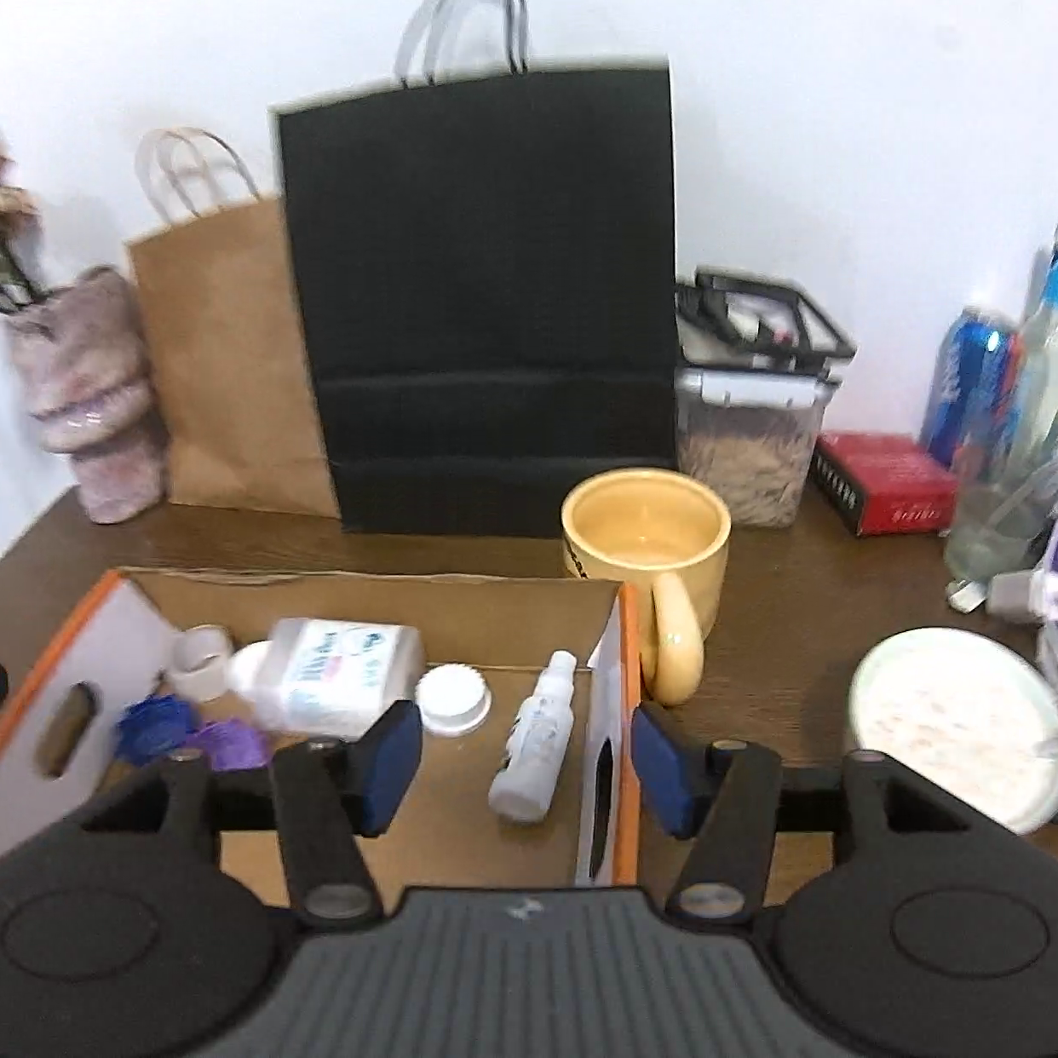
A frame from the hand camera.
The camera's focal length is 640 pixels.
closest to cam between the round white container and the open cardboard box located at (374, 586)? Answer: The round white container.
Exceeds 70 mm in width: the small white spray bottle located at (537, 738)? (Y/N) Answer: N.
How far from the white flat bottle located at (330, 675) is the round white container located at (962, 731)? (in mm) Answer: 316 mm.
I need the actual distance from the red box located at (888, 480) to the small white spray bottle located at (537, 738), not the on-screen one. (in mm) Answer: 342 mm.
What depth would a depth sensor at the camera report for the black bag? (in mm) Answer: 372 mm.
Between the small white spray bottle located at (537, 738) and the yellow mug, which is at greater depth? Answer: The yellow mug.
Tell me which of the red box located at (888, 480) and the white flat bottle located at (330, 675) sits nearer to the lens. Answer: The white flat bottle.
